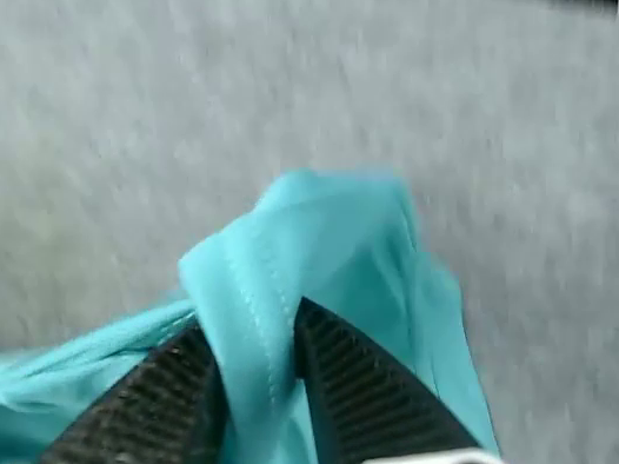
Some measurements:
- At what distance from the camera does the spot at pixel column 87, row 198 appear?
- 24.6 cm
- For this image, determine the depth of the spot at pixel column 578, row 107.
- 24.4 cm
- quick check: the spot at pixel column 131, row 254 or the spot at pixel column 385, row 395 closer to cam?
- the spot at pixel column 385, row 395
